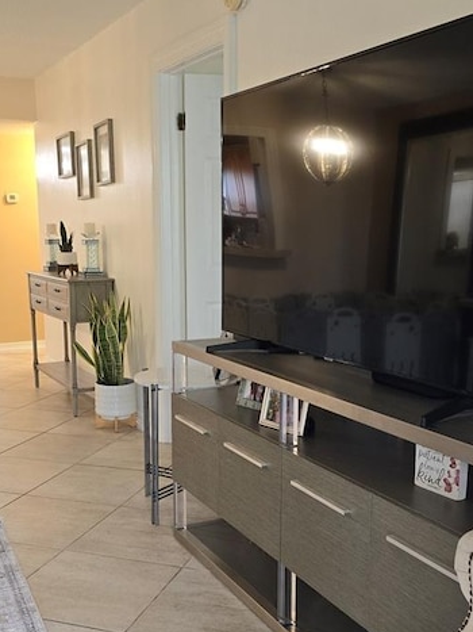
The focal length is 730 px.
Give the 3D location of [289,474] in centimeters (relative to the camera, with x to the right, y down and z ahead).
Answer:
(14, 43, 197)

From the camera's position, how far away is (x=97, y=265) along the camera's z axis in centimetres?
479

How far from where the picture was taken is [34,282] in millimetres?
5373

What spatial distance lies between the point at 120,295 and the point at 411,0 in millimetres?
2790

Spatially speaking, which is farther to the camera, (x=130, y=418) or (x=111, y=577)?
(x=130, y=418)

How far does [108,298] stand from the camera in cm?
462

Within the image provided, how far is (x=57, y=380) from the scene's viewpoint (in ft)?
16.7

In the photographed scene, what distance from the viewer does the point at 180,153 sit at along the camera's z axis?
12.6ft

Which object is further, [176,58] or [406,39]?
[176,58]

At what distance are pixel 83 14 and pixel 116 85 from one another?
16.5 inches

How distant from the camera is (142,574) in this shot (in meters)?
2.45

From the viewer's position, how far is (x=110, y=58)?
444 centimetres

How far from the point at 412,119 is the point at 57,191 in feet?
14.5

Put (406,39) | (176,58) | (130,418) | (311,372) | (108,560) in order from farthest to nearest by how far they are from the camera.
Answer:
(130,418), (176,58), (108,560), (311,372), (406,39)

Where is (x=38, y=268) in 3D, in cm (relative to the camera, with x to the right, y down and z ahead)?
(-189, -44, 695)

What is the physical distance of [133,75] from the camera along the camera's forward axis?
13.5 feet

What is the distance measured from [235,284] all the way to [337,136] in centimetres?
73

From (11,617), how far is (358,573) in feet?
3.67

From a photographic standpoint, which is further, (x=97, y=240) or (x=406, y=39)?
(x=97, y=240)

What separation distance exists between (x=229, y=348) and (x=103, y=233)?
8.40 ft

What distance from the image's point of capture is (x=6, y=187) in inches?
268

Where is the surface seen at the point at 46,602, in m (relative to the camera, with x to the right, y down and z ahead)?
(-0.60, 0.91, 2.25)

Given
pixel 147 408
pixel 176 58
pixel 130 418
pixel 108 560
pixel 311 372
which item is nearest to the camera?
pixel 311 372
